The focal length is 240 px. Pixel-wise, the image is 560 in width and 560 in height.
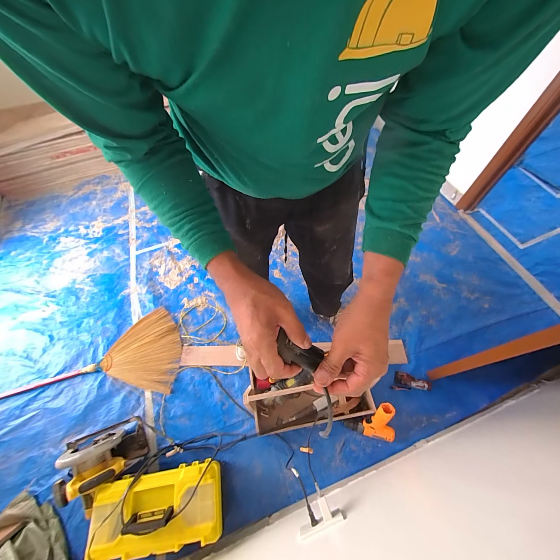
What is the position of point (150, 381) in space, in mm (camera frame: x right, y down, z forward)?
(-571, 450, 1081)

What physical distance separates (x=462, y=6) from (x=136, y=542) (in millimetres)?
1221

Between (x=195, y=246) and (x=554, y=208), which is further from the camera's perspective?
(x=554, y=208)

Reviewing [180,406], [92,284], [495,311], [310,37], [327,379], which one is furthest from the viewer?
[92,284]

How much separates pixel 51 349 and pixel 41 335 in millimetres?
132

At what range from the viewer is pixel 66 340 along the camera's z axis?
1.20 metres

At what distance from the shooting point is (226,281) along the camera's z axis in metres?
0.33

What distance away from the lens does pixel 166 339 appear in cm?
116.8

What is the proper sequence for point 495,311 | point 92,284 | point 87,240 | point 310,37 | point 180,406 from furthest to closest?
1. point 87,240
2. point 92,284
3. point 495,311
4. point 180,406
5. point 310,37

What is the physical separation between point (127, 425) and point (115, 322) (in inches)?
19.83

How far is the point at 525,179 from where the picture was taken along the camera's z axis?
1612mm

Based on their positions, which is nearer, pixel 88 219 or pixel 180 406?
pixel 180 406

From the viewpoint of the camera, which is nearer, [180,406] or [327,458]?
[327,458]

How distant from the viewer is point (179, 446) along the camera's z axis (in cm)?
93.9

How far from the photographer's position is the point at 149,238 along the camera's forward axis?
1500 mm

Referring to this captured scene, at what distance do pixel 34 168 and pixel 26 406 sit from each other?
1518mm

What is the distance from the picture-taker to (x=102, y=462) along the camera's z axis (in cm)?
84.9

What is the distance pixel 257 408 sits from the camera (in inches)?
37.59

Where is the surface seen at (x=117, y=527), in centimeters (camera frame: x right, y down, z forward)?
(-47.6, 72.7, 72.0)

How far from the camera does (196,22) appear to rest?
17.5 centimetres

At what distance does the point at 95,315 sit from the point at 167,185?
1264 mm

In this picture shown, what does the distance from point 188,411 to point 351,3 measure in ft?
3.96

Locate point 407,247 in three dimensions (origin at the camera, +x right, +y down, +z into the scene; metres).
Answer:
(0.168, -0.043, 0.322)
